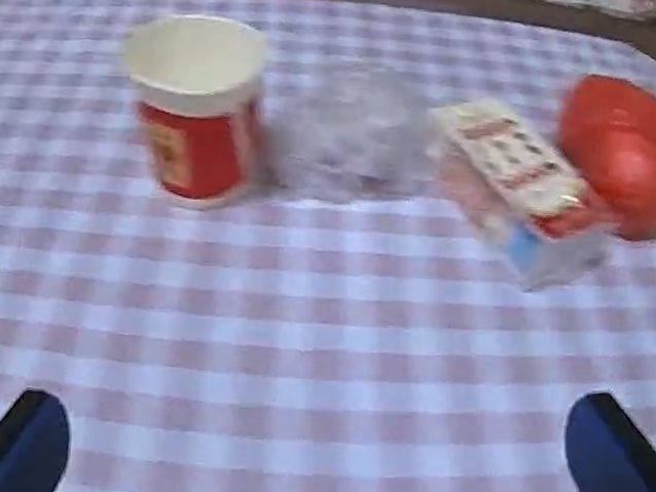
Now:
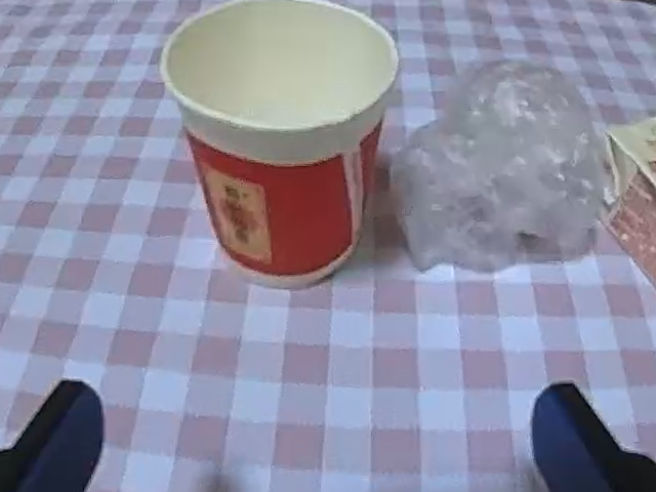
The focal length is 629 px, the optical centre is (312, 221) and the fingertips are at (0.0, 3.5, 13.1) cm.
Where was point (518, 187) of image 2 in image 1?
[355, 142]
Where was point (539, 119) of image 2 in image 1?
[371, 98]
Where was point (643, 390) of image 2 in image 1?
[446, 282]
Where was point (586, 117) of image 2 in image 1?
[417, 100]
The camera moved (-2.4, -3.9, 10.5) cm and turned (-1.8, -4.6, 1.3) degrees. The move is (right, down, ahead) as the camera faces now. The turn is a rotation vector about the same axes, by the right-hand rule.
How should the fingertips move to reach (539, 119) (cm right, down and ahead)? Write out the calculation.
In image 1: (371, 98)
Lens distortion: too large to triangulate
Depth ≈ 20.3 cm
Right of the camera ≈ 7.8 cm
Down from the camera ≈ -3.5 cm
Offset = (right, down, depth) - fingertips = (7.8, -3.5, 20.3) - (0.0, 3.5, 13.1) = (7.8, -7.0, 7.2) cm
Would the fingertips close on that exact spot? no
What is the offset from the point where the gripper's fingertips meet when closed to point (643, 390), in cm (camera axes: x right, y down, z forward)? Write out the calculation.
In image 1: (446, 282)
Lens distortion: too large to triangulate
Depth ≈ 18.7 cm
Right of the camera ≈ 11.3 cm
Down from the camera ≈ 5.7 cm
Offset = (right, down, depth) - fingertips = (11.3, 5.7, 18.7) - (0.0, 3.5, 13.1) = (11.3, 2.2, 5.6) cm
Would the fingertips close on that exact spot? no
